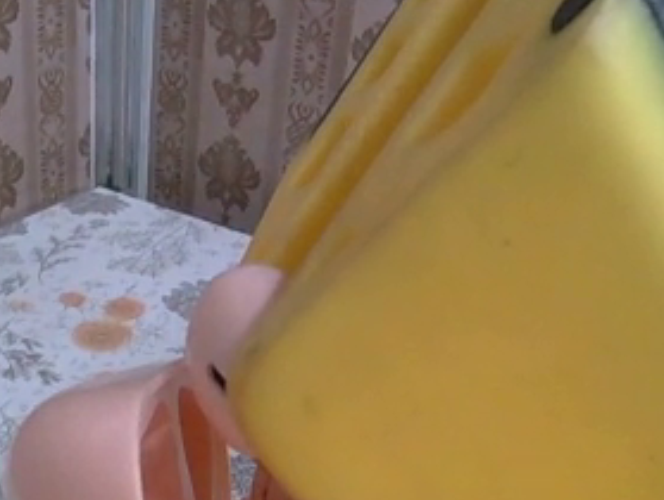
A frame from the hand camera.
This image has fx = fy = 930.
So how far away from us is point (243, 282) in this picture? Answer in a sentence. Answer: It's about 0.08 m away.
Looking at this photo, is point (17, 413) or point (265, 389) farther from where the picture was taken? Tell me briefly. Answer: Point (17, 413), I'd say.
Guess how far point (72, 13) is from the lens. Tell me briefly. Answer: Roughly 0.83 m.
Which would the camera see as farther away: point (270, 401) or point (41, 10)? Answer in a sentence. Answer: Point (41, 10) is the more distant one.
